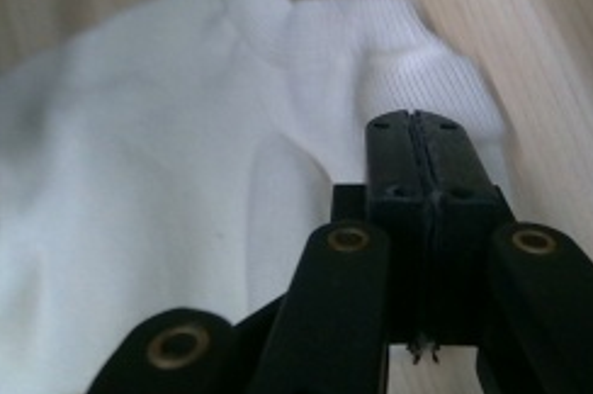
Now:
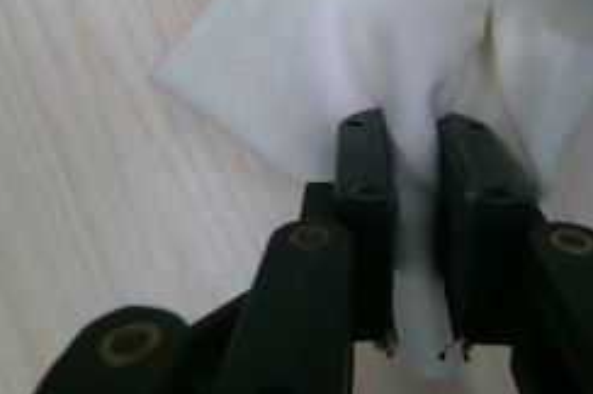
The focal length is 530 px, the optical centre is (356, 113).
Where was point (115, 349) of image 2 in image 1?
on the gripper
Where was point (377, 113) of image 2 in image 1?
moved
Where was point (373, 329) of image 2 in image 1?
on the gripper
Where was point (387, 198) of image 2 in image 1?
on the gripper
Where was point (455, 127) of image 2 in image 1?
on the gripper
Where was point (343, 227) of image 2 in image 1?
on the gripper
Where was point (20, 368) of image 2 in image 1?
out of view
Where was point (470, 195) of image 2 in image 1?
on the gripper
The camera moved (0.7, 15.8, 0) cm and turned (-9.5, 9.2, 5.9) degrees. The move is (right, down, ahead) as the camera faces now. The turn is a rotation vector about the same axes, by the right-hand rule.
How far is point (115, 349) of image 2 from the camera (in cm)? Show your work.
Match in image 1: it moves with the camera, so can't triangulate
Estimated depth ≈ 5.3 cm
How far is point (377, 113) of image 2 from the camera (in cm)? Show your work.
Match in image 1: it moved, so can't triangulate
Estimated depth ≈ 9.5 cm
